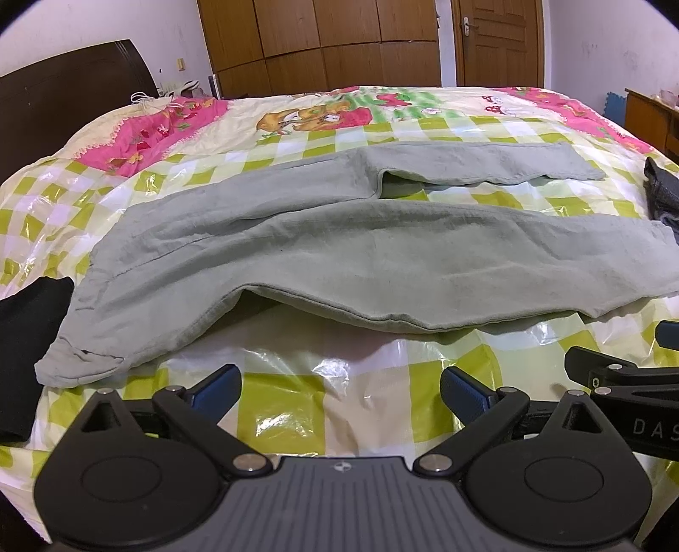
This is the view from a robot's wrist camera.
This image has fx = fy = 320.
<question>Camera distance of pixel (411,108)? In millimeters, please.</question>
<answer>629 millimeters.</answer>
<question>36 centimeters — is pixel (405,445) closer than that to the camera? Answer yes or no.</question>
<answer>Yes.</answer>
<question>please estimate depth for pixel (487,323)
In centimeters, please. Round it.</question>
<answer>20 centimeters.</answer>
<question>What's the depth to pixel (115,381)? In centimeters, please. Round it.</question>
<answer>21 centimeters.</answer>
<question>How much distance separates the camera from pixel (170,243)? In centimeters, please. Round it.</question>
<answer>33 centimeters.</answer>
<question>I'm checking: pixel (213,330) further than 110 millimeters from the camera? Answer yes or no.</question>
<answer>Yes.</answer>
